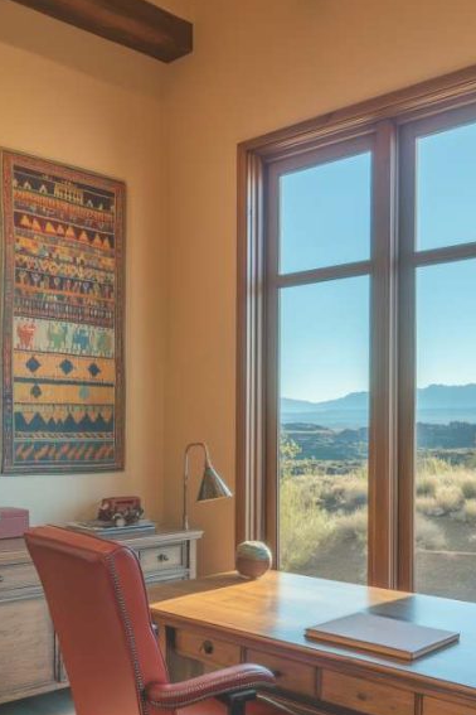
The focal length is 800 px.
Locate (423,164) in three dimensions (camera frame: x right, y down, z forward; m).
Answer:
(0.84, -0.86, 3.81)

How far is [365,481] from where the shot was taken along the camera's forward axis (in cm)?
383

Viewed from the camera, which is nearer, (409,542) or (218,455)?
(409,542)

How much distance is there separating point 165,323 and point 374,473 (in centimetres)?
171

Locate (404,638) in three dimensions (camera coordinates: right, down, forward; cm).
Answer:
(43, 72, 199)

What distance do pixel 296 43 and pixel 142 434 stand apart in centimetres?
221

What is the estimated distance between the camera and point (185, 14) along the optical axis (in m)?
4.81

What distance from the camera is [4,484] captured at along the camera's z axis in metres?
3.95

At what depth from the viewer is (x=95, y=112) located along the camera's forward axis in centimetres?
457

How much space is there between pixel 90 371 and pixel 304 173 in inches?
61.1

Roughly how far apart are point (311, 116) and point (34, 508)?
2.42 m

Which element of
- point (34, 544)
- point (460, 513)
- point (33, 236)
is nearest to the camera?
point (34, 544)

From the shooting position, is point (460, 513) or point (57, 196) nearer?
point (460, 513)

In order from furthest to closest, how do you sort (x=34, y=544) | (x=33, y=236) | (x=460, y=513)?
(x=33, y=236) > (x=460, y=513) > (x=34, y=544)

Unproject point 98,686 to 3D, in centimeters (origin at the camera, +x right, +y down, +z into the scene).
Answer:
(-36, 86, 198)

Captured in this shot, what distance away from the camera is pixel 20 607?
339cm

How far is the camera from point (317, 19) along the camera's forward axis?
13.6 feet

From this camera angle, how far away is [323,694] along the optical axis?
81.3 inches

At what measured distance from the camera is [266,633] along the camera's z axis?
2.10 m

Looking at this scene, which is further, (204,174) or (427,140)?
(204,174)

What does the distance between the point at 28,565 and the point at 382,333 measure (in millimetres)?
1938

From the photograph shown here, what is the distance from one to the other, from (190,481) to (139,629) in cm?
275

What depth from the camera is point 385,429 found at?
12.2ft
